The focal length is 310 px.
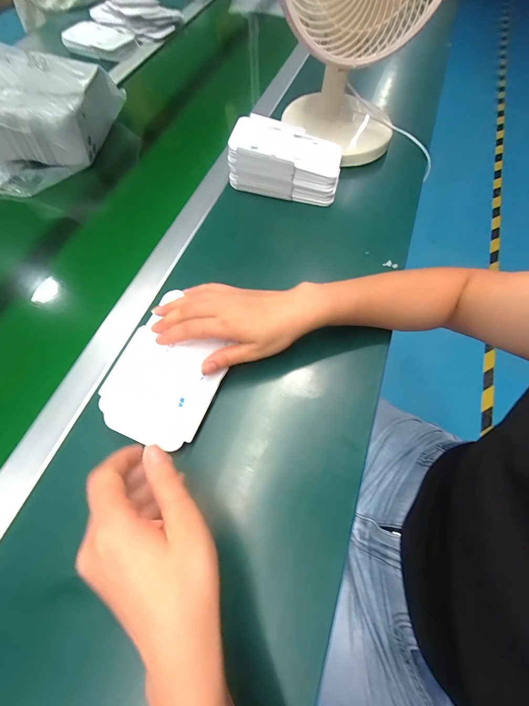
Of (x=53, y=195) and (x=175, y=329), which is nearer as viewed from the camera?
(x=175, y=329)

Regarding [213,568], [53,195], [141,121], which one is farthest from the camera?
[141,121]

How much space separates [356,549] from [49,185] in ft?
2.330

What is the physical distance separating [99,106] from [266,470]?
66.3 centimetres

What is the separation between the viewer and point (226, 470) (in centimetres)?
30.5

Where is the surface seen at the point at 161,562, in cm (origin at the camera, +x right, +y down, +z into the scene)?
(-5.7, 11.6, 17.1)

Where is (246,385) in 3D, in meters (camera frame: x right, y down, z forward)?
(-0.019, 0.036, 0.336)

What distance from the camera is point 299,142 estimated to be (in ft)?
1.556

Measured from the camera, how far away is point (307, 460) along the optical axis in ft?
1.017

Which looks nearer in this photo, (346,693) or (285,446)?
(285,446)

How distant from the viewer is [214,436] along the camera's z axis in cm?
31.3

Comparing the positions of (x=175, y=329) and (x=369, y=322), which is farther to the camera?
(x=369, y=322)

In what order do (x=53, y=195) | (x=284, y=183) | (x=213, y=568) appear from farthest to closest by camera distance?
(x=53, y=195) > (x=284, y=183) > (x=213, y=568)

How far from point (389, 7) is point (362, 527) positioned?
0.727 meters

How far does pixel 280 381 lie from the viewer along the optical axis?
0.345 metres

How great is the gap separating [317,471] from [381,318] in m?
0.181

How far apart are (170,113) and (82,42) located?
54.8 centimetres

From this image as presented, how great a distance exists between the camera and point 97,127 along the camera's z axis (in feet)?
1.762

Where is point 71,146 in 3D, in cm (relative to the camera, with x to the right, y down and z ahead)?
(-30.1, -32.2, 48.0)

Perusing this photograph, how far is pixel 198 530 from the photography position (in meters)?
0.189

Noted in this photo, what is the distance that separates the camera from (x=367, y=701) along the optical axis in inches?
14.23

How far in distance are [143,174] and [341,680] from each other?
181.3 centimetres

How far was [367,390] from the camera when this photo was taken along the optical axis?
34.8cm
